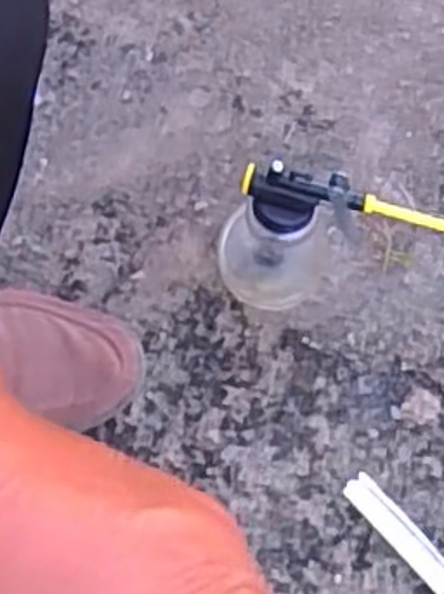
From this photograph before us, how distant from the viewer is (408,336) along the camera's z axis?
0.779 m

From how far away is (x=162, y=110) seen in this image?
854mm

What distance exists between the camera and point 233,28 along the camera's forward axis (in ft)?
2.882

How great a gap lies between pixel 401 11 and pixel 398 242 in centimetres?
22.0

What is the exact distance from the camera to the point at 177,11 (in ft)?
2.921

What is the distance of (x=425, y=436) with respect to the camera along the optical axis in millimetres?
753

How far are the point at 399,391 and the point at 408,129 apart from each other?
0.219m

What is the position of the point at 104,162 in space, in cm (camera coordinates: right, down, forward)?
(-9.4, -10.9, 83.9)

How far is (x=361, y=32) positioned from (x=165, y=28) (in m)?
0.171

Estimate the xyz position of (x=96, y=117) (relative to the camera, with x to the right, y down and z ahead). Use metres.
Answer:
(-0.104, -0.148, 0.852)

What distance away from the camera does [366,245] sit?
79.9 cm

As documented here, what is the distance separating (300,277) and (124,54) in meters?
0.251

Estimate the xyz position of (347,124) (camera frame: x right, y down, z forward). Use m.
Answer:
(0.104, -0.143, 0.844)

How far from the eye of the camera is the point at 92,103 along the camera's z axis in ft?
2.810

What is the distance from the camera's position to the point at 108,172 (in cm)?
83.6

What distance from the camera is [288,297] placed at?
2.588ft
